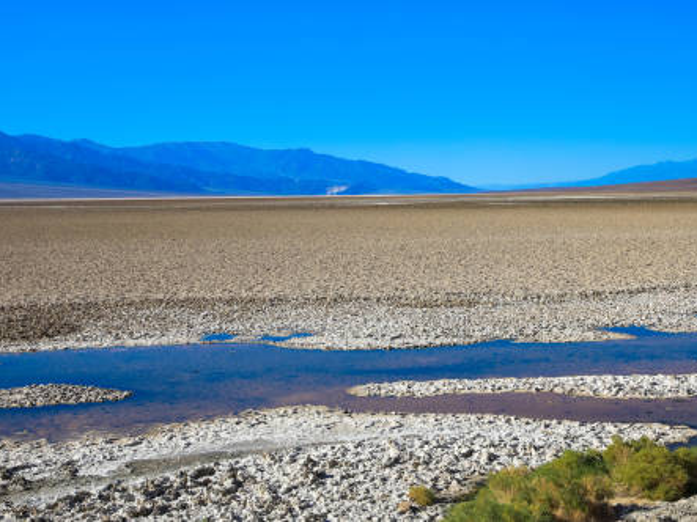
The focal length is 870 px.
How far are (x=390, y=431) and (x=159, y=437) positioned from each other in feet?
8.75

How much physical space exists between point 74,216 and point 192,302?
48281mm

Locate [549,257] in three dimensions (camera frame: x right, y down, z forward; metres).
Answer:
(6.90, -0.13, 29.49)

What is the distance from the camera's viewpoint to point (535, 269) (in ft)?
84.7

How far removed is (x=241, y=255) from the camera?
3244 centimetres

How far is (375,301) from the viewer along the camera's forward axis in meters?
20.3

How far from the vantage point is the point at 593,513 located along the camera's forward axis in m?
6.88

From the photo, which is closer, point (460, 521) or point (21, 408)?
point (460, 521)

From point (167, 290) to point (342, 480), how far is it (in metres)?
15.6

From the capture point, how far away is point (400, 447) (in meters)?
9.12

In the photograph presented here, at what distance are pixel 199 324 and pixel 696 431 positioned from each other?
35.4 ft

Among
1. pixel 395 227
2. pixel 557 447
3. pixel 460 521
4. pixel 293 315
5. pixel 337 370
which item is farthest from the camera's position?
pixel 395 227

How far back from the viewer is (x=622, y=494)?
7513 mm

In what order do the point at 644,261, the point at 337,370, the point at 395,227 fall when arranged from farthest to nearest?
the point at 395,227 → the point at 644,261 → the point at 337,370

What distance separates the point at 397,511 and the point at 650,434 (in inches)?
142

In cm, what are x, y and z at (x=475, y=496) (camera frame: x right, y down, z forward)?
(115, 212, 779)

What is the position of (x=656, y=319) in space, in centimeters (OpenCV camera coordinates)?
(617, 118, 1715)

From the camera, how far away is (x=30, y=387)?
12607 mm

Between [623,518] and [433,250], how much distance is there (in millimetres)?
26120

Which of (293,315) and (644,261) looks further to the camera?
(644,261)

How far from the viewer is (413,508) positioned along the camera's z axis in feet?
24.6

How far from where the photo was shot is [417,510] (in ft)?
24.5

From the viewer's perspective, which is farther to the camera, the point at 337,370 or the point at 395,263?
the point at 395,263
